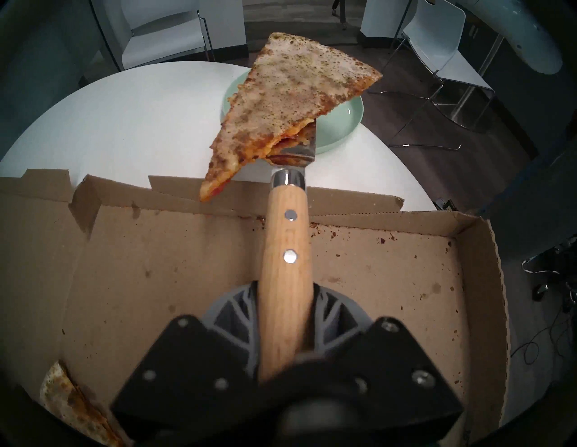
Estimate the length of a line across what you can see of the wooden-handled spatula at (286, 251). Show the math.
Actual size ≈ 2.5 cm
Edge pixels: (263, 251), (310, 252)
Size in the image = √((310 - 263)² + (252 - 251)²) = 47 px
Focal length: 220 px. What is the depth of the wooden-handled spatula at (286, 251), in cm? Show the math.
Distance = focal length · actual size / size in the image = 220 · 2.5 / 47 = 11.7 cm
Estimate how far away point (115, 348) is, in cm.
16.8
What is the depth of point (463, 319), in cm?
18.4
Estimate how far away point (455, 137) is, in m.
1.356
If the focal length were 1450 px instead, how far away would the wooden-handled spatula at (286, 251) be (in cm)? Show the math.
Distance = focal length · actual size / size in the image = 1450 · 2.5 / 47 = 77.1 cm
